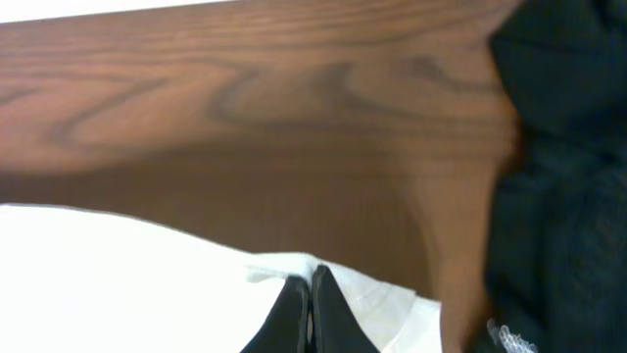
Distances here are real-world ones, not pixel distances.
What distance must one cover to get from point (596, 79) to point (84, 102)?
39.0cm

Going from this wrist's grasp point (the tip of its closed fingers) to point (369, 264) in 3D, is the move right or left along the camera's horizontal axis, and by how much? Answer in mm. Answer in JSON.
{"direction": "right", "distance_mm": 44}

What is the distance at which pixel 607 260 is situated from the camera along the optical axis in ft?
0.685

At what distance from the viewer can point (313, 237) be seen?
240 mm

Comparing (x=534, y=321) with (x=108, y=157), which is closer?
(x=534, y=321)

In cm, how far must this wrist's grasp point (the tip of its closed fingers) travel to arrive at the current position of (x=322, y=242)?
14.5

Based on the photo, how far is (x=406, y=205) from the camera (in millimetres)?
238

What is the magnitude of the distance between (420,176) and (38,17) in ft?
1.132

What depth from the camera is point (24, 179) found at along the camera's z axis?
257 mm

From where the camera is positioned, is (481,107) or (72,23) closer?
(481,107)

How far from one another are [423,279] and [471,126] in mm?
122

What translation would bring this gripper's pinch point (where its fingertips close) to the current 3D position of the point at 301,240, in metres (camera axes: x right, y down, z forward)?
(-0.007, 0.015, 0.145)

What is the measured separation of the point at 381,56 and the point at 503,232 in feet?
0.528

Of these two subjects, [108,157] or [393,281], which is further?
[108,157]

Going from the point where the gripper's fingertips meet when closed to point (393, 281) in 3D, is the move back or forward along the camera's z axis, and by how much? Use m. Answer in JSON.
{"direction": "forward", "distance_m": 0.138}

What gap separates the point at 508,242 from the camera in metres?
0.225

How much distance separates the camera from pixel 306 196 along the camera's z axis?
0.243 meters

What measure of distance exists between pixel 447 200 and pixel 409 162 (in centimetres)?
3.9

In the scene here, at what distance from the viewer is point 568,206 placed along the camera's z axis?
215mm

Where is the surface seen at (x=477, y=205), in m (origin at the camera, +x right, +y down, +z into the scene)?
(0.124, 0.023, 0.235)

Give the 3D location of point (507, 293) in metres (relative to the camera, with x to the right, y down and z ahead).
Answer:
(0.137, 0.082, 0.219)

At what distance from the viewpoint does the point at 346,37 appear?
0.256 m

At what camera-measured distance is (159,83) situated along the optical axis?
260 millimetres

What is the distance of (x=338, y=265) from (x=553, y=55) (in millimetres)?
219

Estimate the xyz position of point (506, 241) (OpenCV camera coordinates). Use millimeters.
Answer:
(140, 48, 225)
